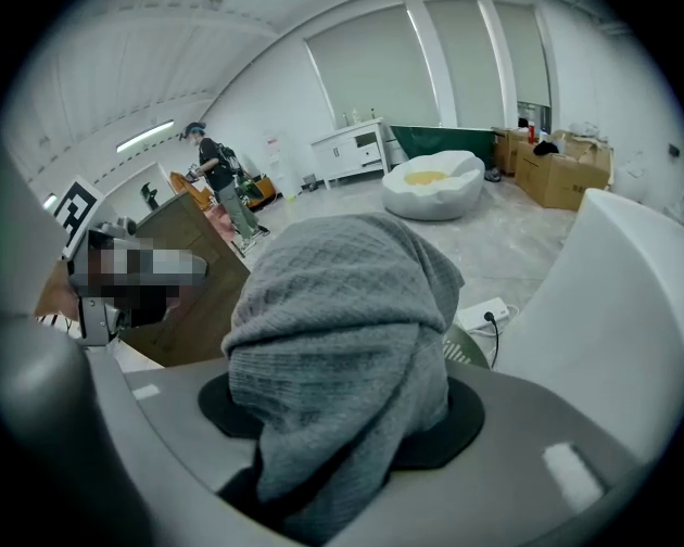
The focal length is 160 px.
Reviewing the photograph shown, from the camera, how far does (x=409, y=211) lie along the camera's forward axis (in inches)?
43.64

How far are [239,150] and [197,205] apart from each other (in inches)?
144.82

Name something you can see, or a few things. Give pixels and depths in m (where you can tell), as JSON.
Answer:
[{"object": "cream beanbag", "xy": [431, 182], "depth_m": 1.012}, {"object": "person", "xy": [215, 170]}, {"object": "cloth", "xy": [341, 313]}]

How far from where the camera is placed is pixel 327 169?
7.121 ft

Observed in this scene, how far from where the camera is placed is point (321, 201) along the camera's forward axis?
83.22 inches

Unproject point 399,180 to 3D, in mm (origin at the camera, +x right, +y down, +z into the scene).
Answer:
(487, -790, 1244)

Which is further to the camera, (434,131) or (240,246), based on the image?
(240,246)

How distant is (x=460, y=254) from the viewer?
0.79 m

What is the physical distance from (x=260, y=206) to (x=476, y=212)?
3.67m

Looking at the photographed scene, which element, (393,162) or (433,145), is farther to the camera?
(393,162)

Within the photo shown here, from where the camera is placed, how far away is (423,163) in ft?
4.21

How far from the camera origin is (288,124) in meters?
2.14

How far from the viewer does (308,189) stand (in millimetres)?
2854

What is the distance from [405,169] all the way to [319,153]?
135.6cm

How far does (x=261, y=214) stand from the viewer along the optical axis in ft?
9.15

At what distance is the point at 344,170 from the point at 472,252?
202.5 cm

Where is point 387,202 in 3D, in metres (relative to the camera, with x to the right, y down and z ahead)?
(0.384, -0.604, 1.301)
